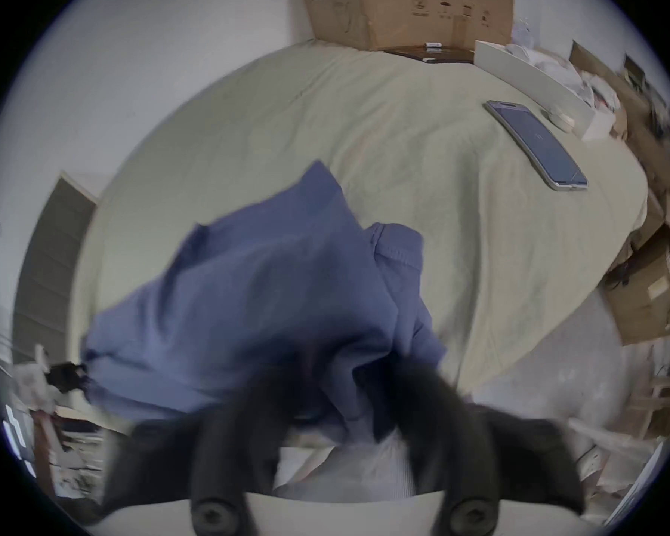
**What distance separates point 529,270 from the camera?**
11.0 cm.

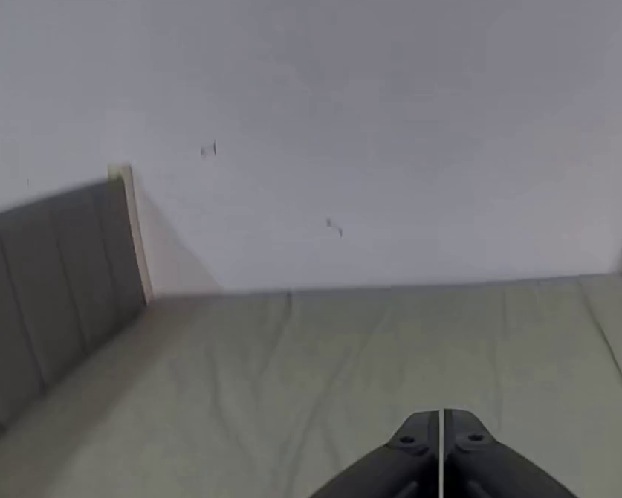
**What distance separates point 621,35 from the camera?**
81.2 cm.

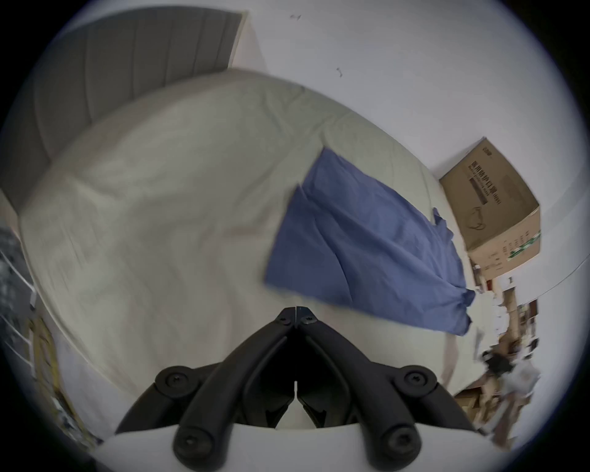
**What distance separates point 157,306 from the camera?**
13.8 cm.

